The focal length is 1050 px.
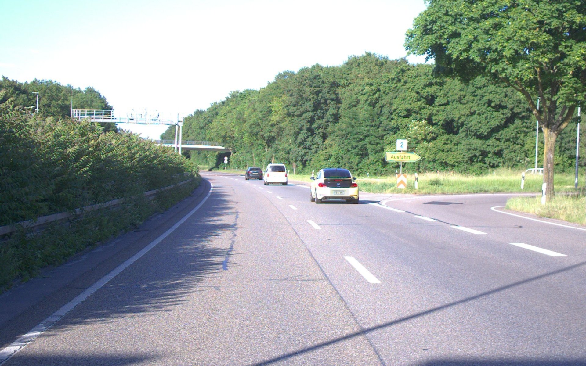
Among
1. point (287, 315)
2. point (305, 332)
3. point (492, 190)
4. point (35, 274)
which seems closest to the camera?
point (305, 332)

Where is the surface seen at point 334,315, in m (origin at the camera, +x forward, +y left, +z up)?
(10.94, -0.45, -1.42)

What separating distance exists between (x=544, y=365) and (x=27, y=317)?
525 centimetres

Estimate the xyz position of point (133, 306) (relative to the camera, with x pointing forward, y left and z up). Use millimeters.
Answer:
(11571, 1746, -1395)

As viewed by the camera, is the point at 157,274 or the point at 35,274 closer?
the point at 35,274

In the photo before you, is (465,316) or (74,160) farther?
(74,160)

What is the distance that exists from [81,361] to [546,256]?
40.1 ft

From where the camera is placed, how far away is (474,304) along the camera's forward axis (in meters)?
12.0

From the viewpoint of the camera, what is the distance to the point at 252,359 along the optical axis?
843cm

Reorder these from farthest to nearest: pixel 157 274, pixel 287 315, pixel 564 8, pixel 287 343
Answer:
pixel 564 8, pixel 157 274, pixel 287 315, pixel 287 343

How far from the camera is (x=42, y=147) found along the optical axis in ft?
48.7

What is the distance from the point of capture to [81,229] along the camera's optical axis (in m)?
17.8

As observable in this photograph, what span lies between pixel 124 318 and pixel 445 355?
3.55m

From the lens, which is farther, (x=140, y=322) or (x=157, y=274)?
(x=157, y=274)

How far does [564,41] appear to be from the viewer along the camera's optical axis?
41401 mm

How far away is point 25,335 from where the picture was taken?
956cm

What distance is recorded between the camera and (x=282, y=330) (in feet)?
32.8

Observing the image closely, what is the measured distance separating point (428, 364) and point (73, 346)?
3.06 metres

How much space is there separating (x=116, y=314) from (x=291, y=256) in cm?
782

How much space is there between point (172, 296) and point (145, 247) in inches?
300

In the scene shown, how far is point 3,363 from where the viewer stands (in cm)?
818

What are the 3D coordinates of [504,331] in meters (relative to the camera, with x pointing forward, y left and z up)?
(10.01, -2.05, -1.45)

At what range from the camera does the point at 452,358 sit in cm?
857
